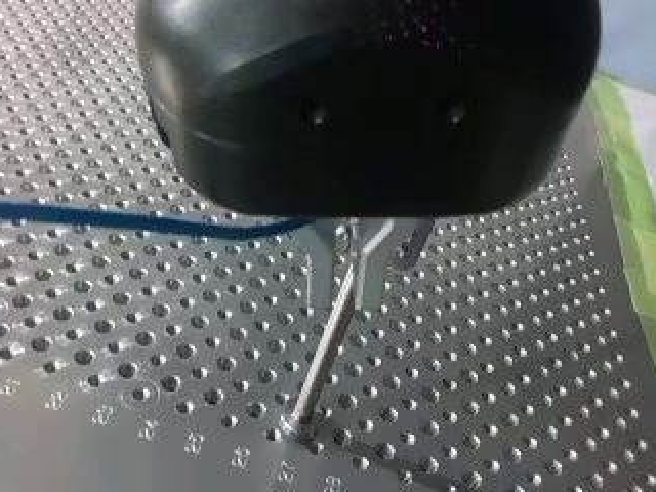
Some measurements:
What's the depth of the thin upright metal post located at (318,370) in this frame? No need to be exact. 248mm
what depth is point (593,435) at
No need to be exact. 316mm
Is it the case that point (488,421) lies farther from the camera than point (87,435)? Yes
Given point (9,298) and point (388,306), return the one farther from the camera. Point (388,306)
the camera and point (132,454) less than 140mm apart? No
How far is it from point (132,454) over to the thin upright metal post located at (318,370)? No need to be exact. 82mm
Let me check the distance from point (593,435) to point (9,298). No need to be exact. 292mm
